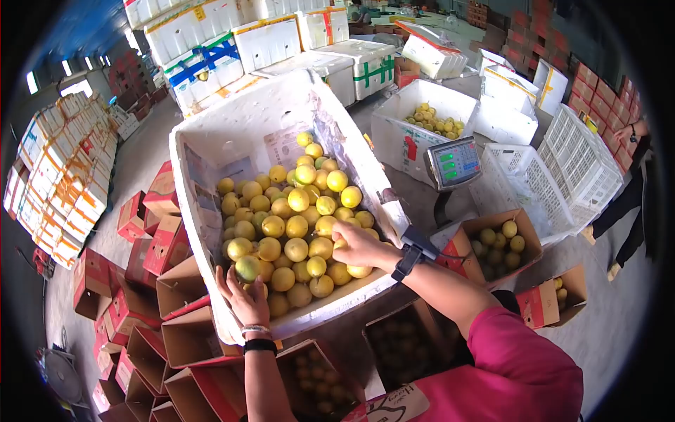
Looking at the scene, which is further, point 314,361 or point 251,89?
point 314,361

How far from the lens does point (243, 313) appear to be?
13.90 inches

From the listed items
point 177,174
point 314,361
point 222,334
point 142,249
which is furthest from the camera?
point 142,249

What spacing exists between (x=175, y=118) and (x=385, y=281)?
3125 millimetres

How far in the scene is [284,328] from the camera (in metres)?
0.370

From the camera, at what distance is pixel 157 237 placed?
74.6cm

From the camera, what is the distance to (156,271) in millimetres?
668

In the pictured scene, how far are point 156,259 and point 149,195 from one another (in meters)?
0.340

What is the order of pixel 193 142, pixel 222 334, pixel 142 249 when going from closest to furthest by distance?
pixel 222 334, pixel 193 142, pixel 142 249

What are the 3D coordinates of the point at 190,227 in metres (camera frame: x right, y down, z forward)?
(-0.309, 0.038, 0.404)

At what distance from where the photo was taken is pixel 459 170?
0.641m

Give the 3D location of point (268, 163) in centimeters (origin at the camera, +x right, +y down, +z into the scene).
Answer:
(-21.2, -15.8, 70.8)

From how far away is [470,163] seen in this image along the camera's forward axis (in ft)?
2.105

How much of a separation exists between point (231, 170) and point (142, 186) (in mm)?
1522

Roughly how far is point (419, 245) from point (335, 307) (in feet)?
0.673

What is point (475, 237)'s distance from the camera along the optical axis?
0.526m

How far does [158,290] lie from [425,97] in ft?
5.702

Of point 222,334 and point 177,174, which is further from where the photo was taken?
point 222,334

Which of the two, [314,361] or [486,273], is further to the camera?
[314,361]

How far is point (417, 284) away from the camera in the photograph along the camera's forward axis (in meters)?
0.327

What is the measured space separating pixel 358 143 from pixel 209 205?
423 mm

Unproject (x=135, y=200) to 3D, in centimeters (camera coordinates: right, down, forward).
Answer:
(-136.0, -6.6, 105.4)

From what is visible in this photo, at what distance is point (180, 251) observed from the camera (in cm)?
80.1
